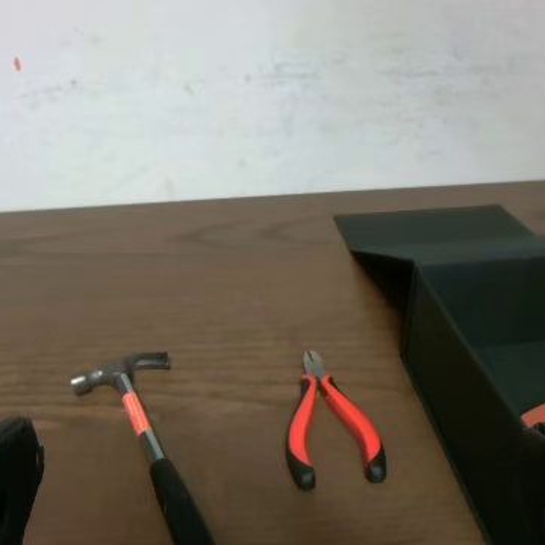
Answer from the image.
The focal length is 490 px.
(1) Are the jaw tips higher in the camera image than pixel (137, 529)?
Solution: Yes.
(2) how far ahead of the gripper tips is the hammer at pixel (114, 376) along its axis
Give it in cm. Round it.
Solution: 20cm from the fingertips.
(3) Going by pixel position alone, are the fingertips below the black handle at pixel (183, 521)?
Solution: No.
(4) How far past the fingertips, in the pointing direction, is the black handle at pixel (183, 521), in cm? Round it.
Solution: Approximately 10cm.
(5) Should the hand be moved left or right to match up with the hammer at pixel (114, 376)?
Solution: It's left for the hammer at pixel (114, 376).
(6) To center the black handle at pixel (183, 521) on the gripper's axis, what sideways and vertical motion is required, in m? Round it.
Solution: Move 0.05m left and 0.15m down.
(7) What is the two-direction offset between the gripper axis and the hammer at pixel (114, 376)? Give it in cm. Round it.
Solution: The gripper should go 12cm left and 14cm down.
